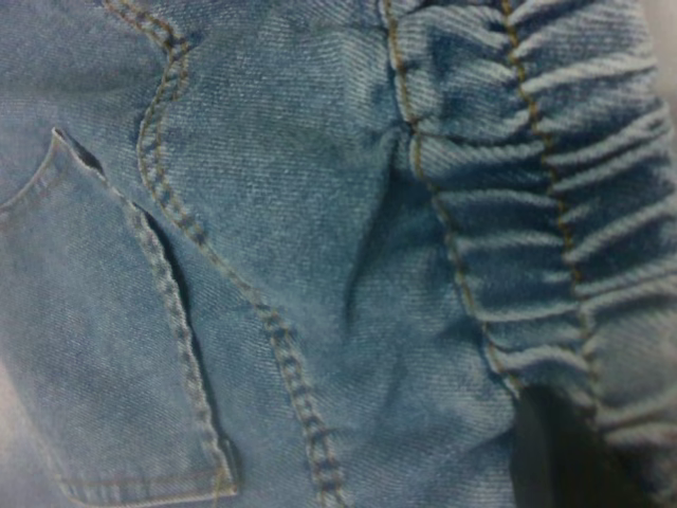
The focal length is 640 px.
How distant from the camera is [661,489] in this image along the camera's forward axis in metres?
0.091

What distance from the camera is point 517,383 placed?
13.3cm

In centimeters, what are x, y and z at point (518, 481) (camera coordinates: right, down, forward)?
(3.5, 4.2, 12.3)

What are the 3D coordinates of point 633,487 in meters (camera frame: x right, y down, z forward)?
(0.043, 0.033, 0.094)

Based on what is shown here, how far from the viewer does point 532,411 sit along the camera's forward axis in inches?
4.55

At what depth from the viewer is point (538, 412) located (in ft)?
0.375

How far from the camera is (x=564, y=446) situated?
0.333 feet

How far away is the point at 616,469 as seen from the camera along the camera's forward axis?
98 millimetres

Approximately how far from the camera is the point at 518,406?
121 millimetres

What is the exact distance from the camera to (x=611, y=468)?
0.319 ft

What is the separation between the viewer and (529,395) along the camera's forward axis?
0.123 meters

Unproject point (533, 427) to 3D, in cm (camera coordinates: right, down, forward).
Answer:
(3.4, 2.9, 11.1)
